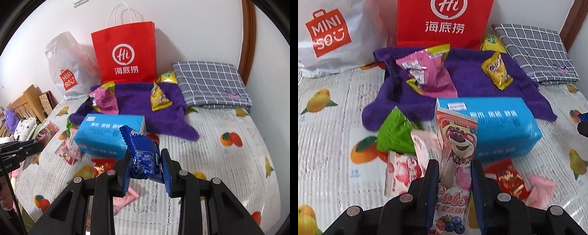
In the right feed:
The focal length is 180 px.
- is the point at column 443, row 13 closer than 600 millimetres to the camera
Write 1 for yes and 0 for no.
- 1
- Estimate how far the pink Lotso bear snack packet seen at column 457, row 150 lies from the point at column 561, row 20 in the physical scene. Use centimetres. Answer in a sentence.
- The point at column 561, row 20 and the pink Lotso bear snack packet seen at column 457, row 150 are 78.2 centimetres apart.
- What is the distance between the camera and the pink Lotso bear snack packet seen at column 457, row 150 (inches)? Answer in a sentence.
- The distance between the lens and the pink Lotso bear snack packet seen at column 457, row 150 is 4.6 inches.
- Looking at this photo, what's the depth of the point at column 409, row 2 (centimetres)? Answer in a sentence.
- The camera sees the point at column 409, row 2 at a depth of 31.2 centimetres.
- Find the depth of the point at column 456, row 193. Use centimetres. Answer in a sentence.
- The point at column 456, row 193 has a depth from the camera of 10.2 centimetres.
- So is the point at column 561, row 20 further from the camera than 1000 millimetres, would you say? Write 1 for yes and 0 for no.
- 0
